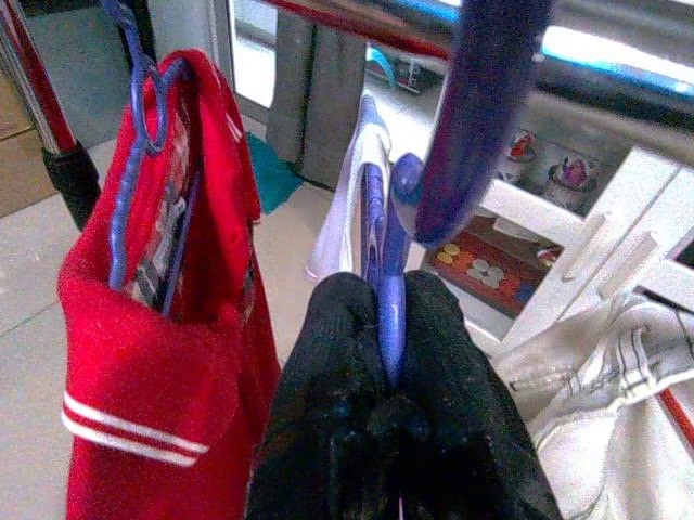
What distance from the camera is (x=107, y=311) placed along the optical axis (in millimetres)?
163

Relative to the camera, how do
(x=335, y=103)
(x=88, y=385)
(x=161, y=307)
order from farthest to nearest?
(x=335, y=103)
(x=161, y=307)
(x=88, y=385)

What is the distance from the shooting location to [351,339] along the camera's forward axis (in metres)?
0.069

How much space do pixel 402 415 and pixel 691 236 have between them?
74.8cm

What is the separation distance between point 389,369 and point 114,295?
14.0cm

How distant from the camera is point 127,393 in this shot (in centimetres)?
16.2

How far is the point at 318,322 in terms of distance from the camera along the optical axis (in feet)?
0.239

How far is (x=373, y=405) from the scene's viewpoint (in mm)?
62

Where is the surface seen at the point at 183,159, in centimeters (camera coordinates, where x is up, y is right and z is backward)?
(6.3, -10.8, -29.3)

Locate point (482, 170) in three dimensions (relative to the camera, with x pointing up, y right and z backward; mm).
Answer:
(13, 20, -66)

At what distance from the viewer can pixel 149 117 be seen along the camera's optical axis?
22.0 centimetres

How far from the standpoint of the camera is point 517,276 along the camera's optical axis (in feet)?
3.061

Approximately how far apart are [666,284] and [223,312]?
2.281 feet

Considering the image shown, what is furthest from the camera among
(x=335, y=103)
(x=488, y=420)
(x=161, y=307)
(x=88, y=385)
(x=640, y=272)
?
(x=335, y=103)

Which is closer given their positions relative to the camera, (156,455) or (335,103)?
(156,455)

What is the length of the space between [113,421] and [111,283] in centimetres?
5.4

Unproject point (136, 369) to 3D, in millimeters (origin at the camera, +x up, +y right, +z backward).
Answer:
(-43, -78, -163)

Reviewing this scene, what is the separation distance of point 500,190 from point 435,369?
2.533 feet

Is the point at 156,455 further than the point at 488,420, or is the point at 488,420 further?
the point at 156,455

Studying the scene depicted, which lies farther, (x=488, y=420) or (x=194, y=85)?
(x=194, y=85)

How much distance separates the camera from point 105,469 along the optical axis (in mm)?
163

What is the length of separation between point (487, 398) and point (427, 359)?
0.010m

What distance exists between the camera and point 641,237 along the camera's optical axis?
64.7 centimetres
